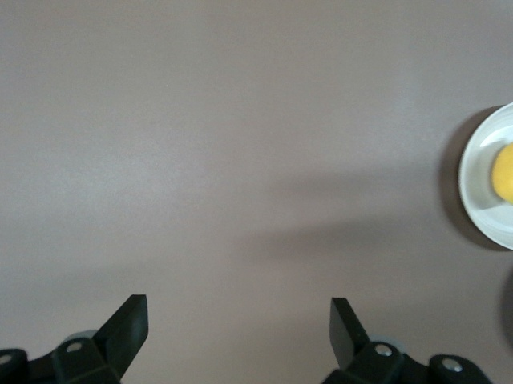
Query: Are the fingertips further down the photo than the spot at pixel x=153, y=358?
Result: no
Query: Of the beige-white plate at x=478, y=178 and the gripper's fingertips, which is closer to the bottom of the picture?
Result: the gripper's fingertips
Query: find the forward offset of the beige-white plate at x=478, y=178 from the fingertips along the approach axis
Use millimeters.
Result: 247 millimeters
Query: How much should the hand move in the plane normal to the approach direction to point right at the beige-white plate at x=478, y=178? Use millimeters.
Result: 299 millimeters right, then 63 millimeters up
